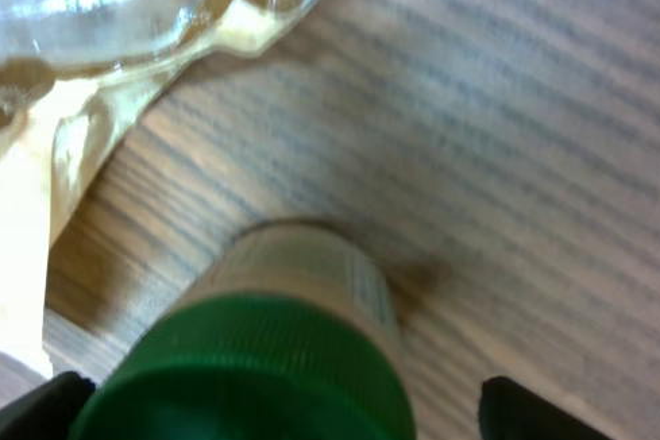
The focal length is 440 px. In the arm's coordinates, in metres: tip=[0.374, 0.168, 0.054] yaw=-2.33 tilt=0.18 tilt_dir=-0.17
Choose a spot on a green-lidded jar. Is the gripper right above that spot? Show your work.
Green-lidded jar: pixel (253, 394)
Where the gripper would land: (314, 289)
Gap right in the image ≈ -0.004 m
Gap up in the image ≈ 0.017 m, after correcting for the viewing angle (in raw pixels, the point is below the landing spot)
Image right, in the arm's axes = (cos(yaw), sin(yaw)) = (cos(-2.33), sin(-2.33)) = (-0.688, -0.725)
Image up, in the arm's axes = (-sin(yaw), cos(yaw)) = (0.725, -0.688)
Move = gap right · image right + gap up · image up = -0.004 · (-0.688, -0.725) + 0.017 · (0.725, -0.688) = (0.015, -0.009) m
Goal = tip + move = (0.374, 0.168) + (0.015, -0.009) = (0.389, 0.159) m
Length of the move = √(0.015² + (-0.009)²) = 0.017 m
Lined up (within 0.02 m)? 0.017 < 0.02, so yes
